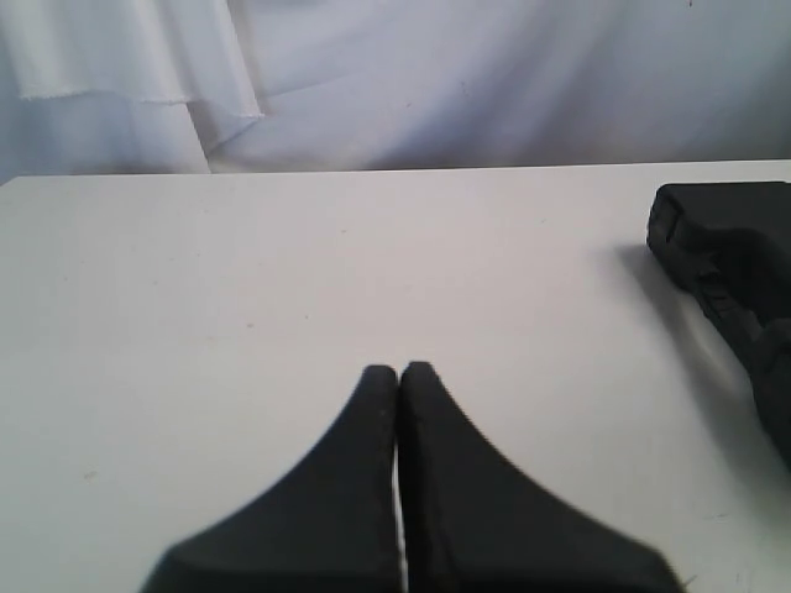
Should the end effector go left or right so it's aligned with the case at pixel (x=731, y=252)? right
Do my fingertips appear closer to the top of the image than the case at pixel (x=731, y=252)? no
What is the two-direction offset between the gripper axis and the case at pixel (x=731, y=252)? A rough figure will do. right by 0.23 meters; down by 0.07 meters
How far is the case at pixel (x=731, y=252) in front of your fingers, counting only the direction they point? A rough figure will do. 0.30 meters
